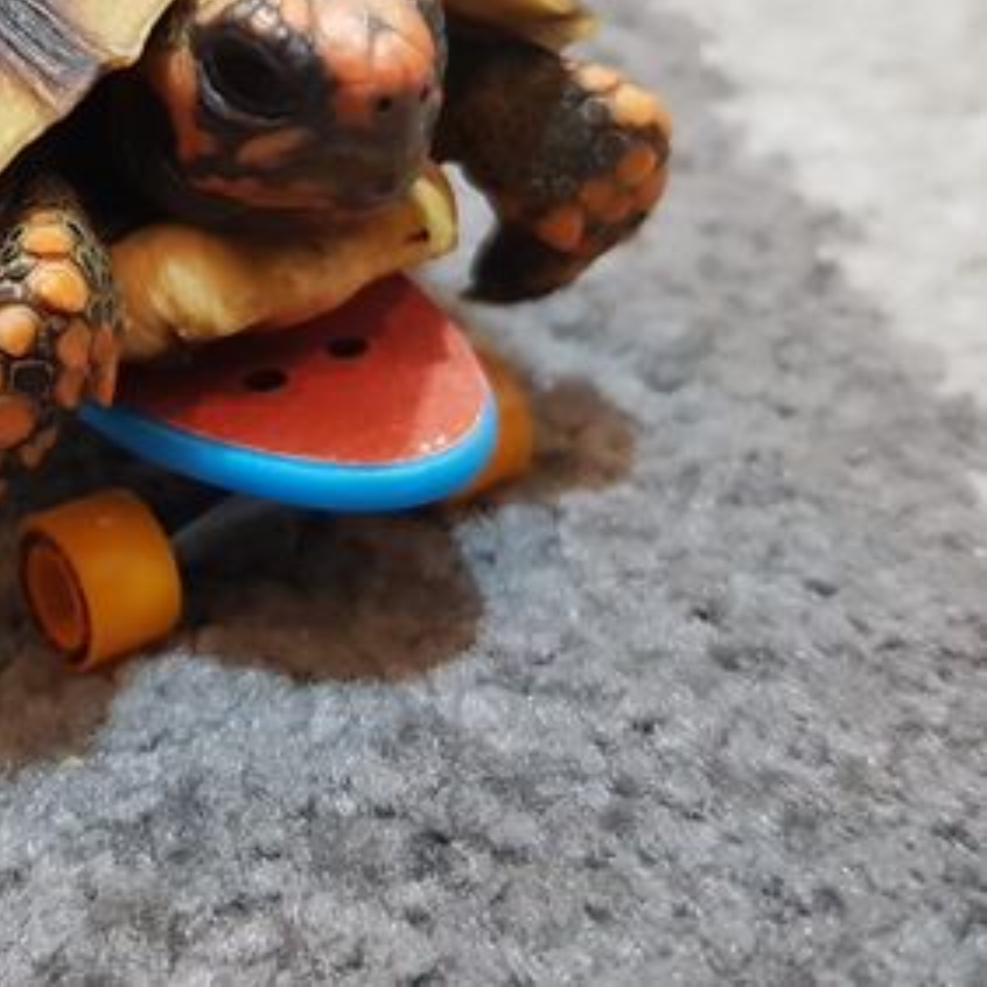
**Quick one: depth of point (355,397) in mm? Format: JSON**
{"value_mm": 195}

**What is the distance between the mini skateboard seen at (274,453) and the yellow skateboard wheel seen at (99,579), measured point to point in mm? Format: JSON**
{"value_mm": 13}

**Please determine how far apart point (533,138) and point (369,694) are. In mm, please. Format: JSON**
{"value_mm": 38}

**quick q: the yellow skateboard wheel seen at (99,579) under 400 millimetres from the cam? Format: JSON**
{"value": true}

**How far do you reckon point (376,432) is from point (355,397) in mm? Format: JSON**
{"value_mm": 4}

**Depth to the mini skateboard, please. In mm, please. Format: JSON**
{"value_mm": 191}

